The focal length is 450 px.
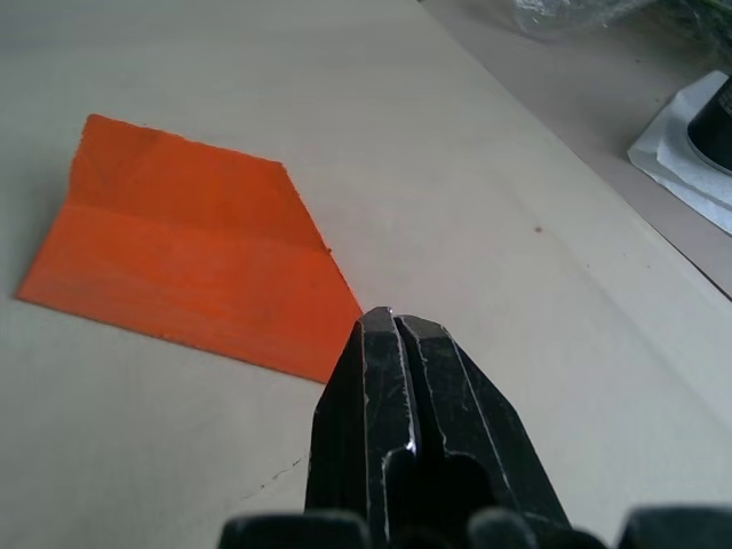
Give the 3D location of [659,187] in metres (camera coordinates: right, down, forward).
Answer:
(0.160, -0.046, 0.242)

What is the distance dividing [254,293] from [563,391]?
0.394 feet

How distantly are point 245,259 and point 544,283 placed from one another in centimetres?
12.4

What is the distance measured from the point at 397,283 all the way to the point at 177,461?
0.316 feet

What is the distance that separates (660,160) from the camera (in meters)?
0.240

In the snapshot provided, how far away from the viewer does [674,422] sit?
0.530 ft

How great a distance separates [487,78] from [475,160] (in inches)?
3.06

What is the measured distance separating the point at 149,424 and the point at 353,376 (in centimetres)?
9.8

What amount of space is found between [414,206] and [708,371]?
0.445ft

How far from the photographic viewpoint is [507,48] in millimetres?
293

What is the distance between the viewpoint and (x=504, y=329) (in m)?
0.174

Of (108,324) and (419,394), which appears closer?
(419,394)

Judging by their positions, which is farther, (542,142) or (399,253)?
(542,142)

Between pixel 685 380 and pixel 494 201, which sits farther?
pixel 494 201

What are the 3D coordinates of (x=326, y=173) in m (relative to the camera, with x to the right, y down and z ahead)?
(-0.018, -0.044, 0.201)

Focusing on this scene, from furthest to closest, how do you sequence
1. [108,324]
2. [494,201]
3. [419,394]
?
[494,201], [108,324], [419,394]

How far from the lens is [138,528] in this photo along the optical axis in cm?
12.2

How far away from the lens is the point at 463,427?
6.1 centimetres

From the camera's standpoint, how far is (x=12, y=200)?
17.0cm

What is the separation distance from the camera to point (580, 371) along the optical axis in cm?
16.8

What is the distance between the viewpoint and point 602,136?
0.259m

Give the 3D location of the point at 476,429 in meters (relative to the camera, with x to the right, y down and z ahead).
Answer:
(0.015, 0.022, 0.061)

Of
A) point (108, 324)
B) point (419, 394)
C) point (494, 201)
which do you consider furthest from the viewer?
point (494, 201)
